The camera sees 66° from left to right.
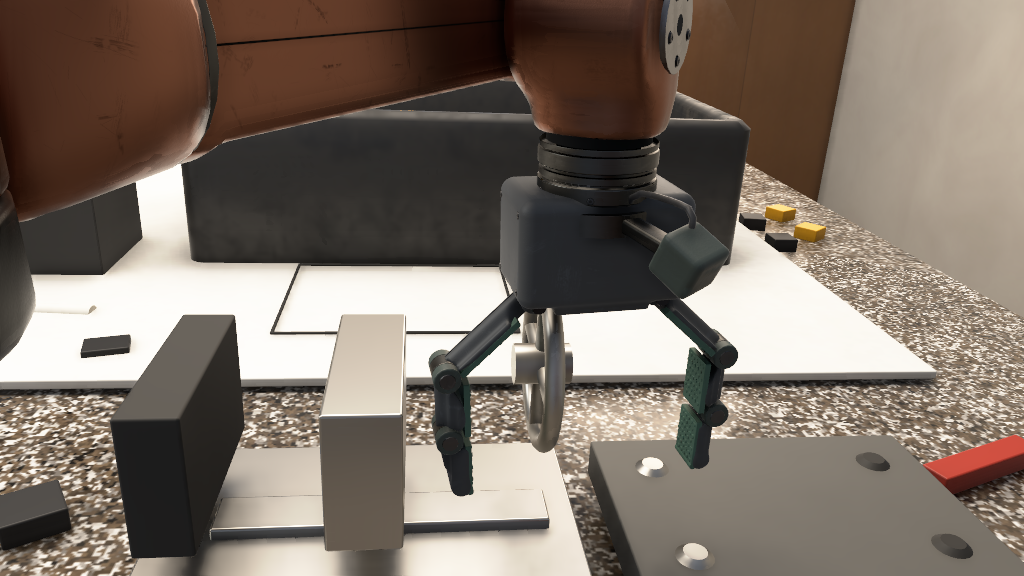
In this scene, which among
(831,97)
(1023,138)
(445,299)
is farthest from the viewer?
(831,97)

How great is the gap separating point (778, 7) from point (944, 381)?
2.479 meters

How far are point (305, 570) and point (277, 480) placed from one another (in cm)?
10.0

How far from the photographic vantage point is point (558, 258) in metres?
0.401

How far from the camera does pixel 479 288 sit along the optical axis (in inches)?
40.74

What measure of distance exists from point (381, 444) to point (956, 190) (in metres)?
2.522

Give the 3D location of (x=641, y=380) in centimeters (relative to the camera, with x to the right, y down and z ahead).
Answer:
(13.6, 9.7, 82.8)

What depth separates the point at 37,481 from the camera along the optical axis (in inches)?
24.90

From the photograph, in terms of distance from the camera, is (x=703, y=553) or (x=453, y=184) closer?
(x=703, y=553)

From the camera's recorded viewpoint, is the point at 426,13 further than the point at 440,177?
No

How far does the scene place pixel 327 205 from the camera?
1067 mm

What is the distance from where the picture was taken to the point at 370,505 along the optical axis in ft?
1.459

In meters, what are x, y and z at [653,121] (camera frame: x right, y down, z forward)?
(0.069, -0.081, 0.383)

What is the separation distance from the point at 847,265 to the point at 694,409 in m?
0.857

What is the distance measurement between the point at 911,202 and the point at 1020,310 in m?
0.602

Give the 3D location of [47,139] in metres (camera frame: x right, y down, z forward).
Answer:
(-0.098, -0.031, 0.167)

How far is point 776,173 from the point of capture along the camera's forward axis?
3239 millimetres

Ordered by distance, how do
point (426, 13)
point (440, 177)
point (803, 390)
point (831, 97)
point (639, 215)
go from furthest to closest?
point (831, 97) > point (440, 177) > point (803, 390) > point (639, 215) > point (426, 13)

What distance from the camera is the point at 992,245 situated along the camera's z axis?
7.547 feet

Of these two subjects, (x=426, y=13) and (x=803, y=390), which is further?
(x=803, y=390)

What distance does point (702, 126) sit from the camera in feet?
3.574

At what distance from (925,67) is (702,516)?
2557 mm

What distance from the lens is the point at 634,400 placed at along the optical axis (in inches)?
31.62
